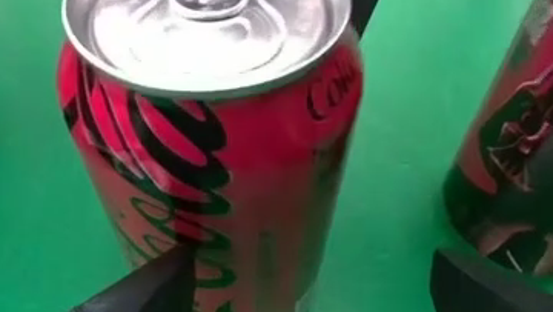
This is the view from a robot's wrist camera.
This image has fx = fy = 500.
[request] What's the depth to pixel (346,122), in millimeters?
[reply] around 102 millimetres
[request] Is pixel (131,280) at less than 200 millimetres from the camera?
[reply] yep
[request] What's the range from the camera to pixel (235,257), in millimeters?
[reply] around 113 millimetres
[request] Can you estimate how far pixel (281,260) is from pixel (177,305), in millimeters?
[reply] around 39 millimetres
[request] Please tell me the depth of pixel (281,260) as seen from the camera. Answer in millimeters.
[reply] around 123 millimetres
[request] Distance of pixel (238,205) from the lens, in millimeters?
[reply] around 97 millimetres
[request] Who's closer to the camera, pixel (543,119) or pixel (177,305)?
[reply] pixel (177,305)
